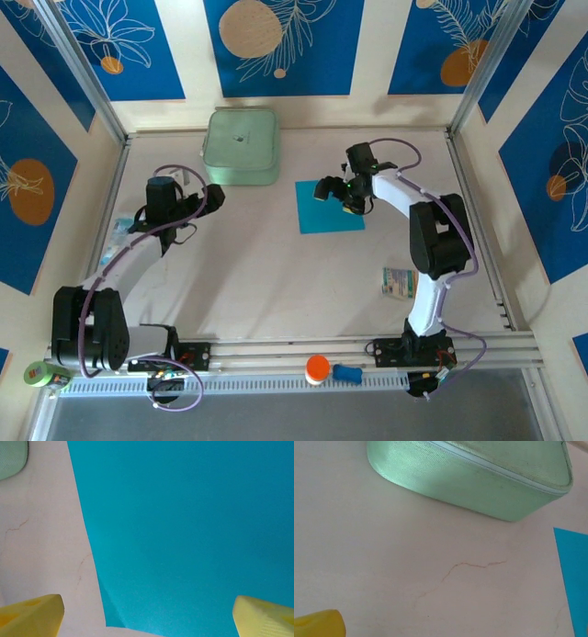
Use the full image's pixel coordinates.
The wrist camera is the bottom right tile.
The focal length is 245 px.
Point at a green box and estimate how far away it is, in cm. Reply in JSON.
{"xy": [467, 444], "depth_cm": 21.4}
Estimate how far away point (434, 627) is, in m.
0.232
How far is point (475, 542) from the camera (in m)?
0.292
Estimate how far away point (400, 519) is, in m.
0.255
